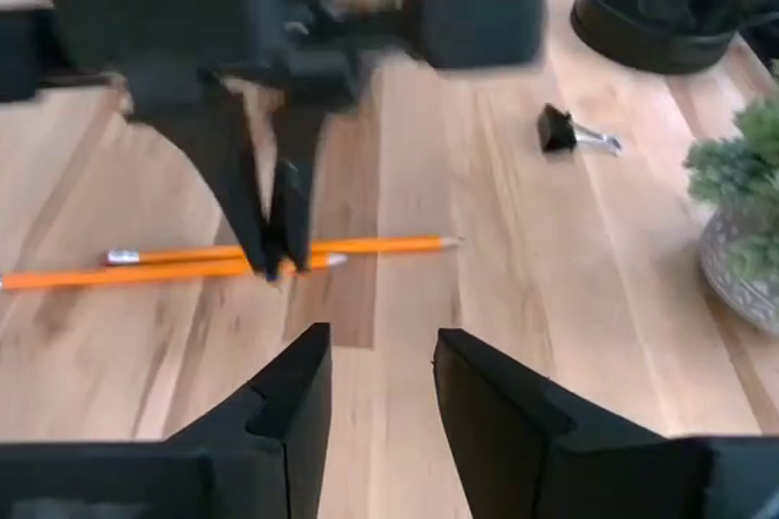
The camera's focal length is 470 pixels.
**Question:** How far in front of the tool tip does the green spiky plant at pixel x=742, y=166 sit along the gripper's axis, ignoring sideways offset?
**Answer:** 4.4 inches or so.

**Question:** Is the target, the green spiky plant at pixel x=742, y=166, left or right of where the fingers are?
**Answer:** Looks like right.

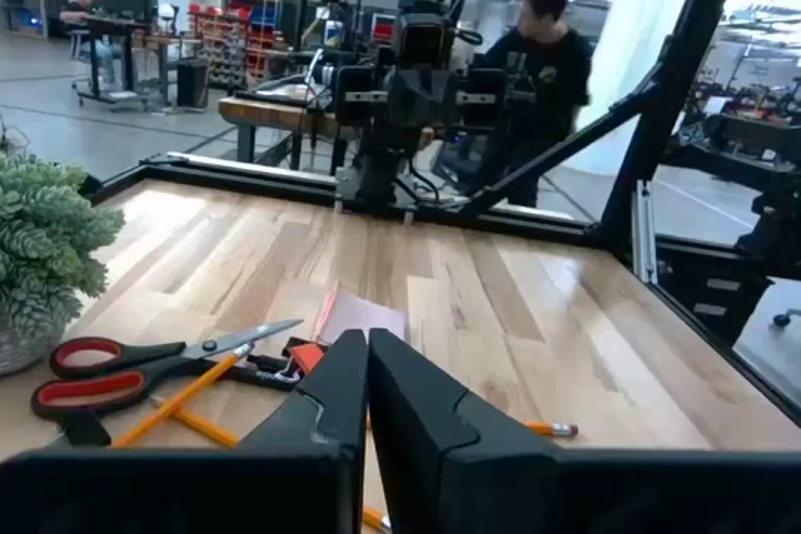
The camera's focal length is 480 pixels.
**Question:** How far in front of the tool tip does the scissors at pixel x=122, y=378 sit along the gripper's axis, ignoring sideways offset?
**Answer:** 7.0 inches or so.

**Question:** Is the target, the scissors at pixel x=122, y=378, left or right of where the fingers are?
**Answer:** Looks like left.

